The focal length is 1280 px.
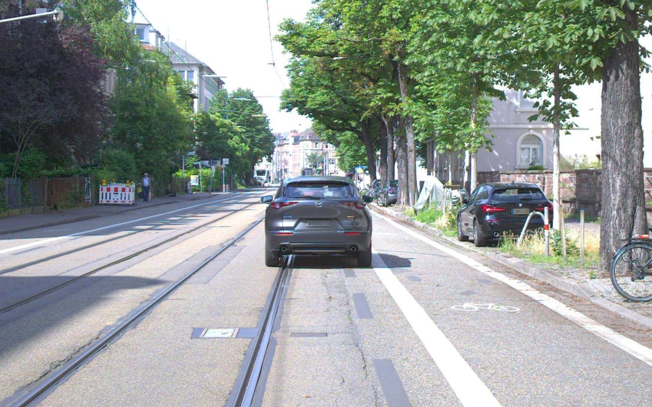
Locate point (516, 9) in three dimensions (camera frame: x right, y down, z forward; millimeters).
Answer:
(3363, -3402, 22594)

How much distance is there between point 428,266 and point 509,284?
12.1 feet

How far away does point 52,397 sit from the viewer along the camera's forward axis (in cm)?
892

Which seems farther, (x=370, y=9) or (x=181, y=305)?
(x=370, y=9)

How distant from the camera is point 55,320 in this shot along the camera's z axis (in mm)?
13185

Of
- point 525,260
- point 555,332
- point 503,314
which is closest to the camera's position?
point 555,332

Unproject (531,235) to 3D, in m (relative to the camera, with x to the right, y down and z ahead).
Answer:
(4.00, 0.61, 25.01)

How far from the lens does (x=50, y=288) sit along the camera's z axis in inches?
673

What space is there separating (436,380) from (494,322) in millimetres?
3977

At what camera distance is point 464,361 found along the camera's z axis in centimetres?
1052

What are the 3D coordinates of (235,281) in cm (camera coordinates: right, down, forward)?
(-130, 110, 1832)

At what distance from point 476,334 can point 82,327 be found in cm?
388

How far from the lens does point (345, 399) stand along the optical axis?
858 centimetres

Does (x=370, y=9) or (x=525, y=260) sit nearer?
(x=525, y=260)

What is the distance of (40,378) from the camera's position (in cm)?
951

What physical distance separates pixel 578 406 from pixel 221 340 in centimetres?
402

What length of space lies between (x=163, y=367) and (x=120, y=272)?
10.2 meters

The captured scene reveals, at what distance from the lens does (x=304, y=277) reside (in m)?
19.2

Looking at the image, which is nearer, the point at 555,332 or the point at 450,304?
the point at 555,332

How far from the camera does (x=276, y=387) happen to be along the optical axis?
9.12 m

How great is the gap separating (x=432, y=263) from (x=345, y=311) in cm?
829

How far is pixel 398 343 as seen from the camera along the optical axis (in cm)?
1155

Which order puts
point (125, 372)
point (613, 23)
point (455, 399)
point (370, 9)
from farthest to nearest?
point (370, 9)
point (613, 23)
point (125, 372)
point (455, 399)
